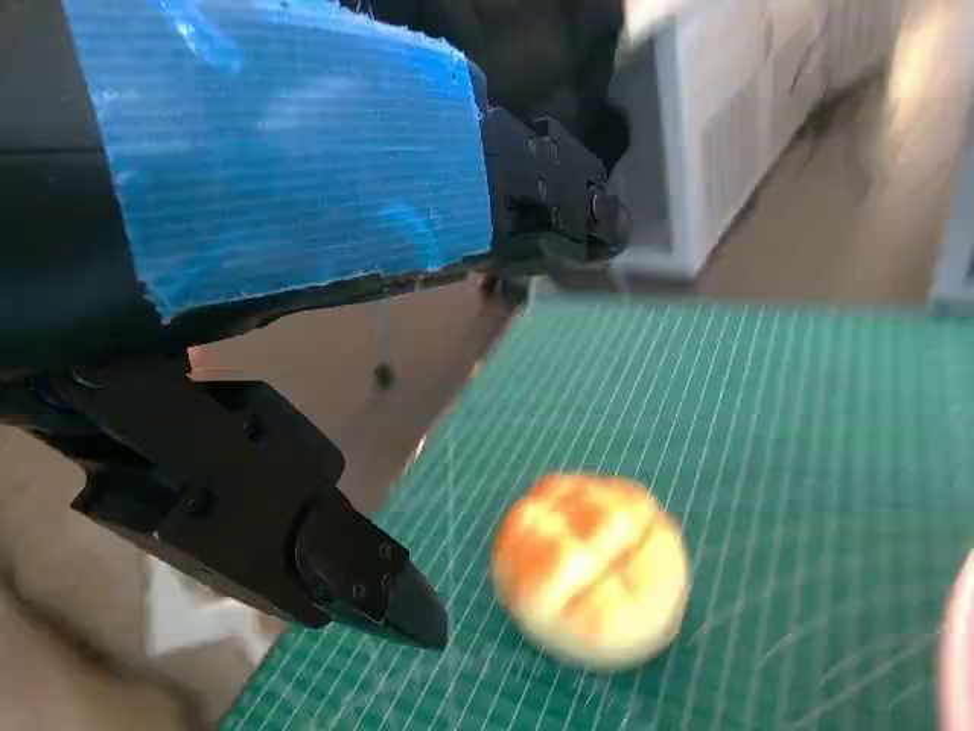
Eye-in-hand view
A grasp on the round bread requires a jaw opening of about 7 cm.
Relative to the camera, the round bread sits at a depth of 22 cm.
